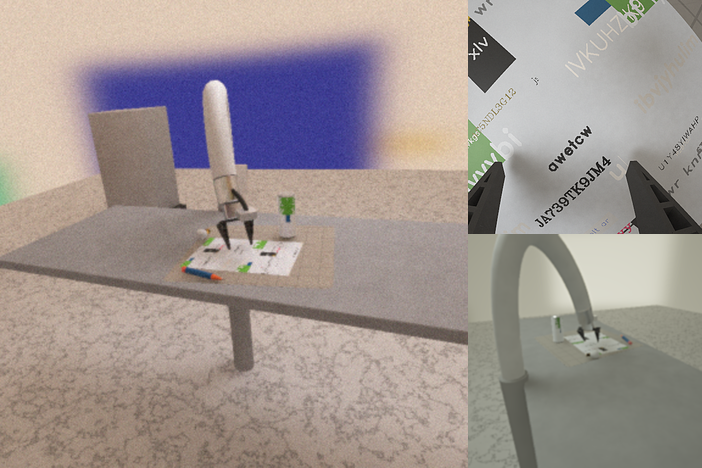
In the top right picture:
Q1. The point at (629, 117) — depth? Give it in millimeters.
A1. Approximately 111 mm.

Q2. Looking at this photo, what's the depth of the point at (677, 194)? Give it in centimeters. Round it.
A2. Approximately 12 cm.

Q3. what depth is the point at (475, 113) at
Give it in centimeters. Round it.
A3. Approximately 9 cm.

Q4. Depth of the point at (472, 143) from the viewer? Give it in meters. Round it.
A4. Approximately 0.10 m.

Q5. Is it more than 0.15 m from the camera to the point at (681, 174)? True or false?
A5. False.

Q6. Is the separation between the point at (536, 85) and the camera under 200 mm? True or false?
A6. True.

